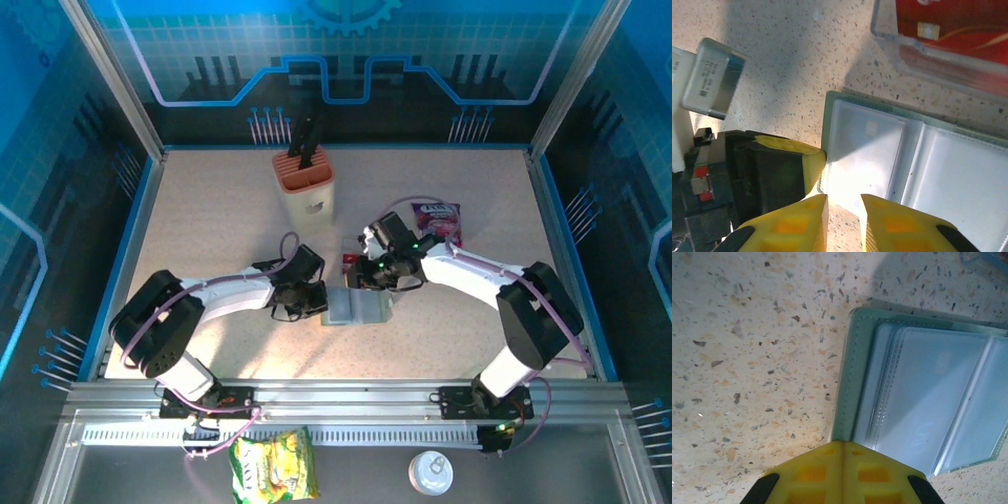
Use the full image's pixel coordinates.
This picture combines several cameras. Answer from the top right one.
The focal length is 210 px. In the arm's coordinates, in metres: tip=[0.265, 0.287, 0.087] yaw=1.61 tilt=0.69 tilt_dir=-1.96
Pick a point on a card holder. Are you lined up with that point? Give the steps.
Card holder: pixel (882, 152)
Going straight down, the gripper lands at: (900, 162)
Offset right in the image: about -0.014 m
Offset up in the image: about 0.005 m
Image right, in the arm's axes = (cos(yaw), sin(yaw)) = (cos(1.61), sin(1.61)) = (-0.039, 0.999)
Image up, in the arm's axes = (-sin(yaw), cos(yaw)) = (-0.999, -0.039)
Move = offset right * image right + offset up * image up = -0.014 * (-0.039, 0.999) + 0.005 * (-0.999, -0.039) = (-0.004, -0.014) m
Target = tip + move = (0.265, 0.287) + (-0.004, -0.014) = (0.261, 0.273) m
Length of the move = sqrt((-0.004)^2 + (-0.014)^2) = 0.015 m
Lined up (within 0.02 m)? 0.015 < 0.02, so yes
